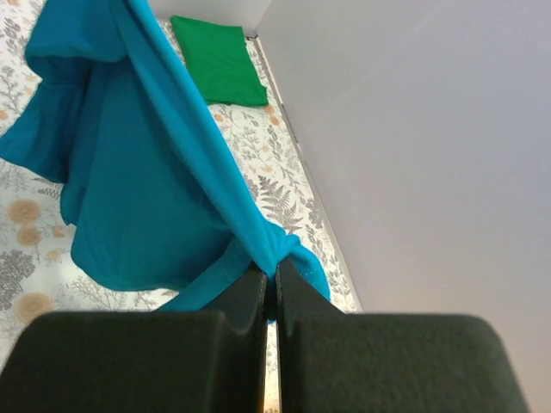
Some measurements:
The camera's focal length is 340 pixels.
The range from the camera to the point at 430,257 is 66.0 centimetres.
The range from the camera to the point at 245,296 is 9.0 centimetres.
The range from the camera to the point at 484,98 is 56.0 centimetres.
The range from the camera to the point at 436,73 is 61.5 centimetres.
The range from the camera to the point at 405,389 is 2.9 centimetres.
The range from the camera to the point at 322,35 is 81.4 centimetres.
